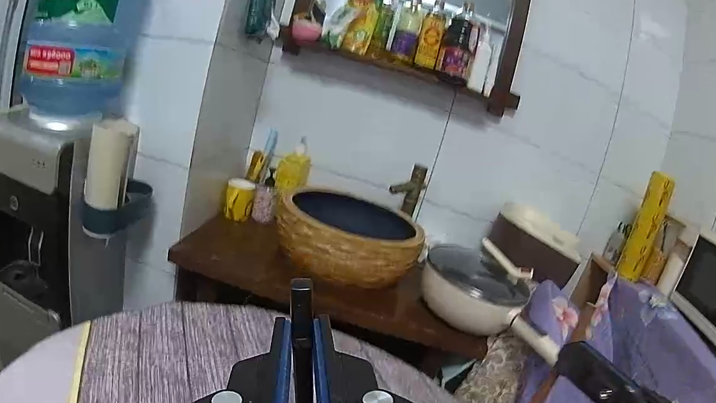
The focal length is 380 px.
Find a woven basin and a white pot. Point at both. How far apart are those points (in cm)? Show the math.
Woven basin: at (350, 236), depth: about 81.4 cm
White pot: at (479, 292), depth: about 75.5 cm
Offset in the image plane: about 30.5 cm
Depth offset = 81.4 - 75.5 = 5.9 cm
Total distance = sqrt(offset in the image plane^2 + depth offset^2) = sqrt(30.5^2 + 5.9^2) = 31.1 cm
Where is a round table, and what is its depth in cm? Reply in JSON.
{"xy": [153, 361], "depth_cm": 52.2}
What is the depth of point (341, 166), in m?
1.198
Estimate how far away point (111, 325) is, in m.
0.558
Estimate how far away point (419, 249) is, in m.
0.901
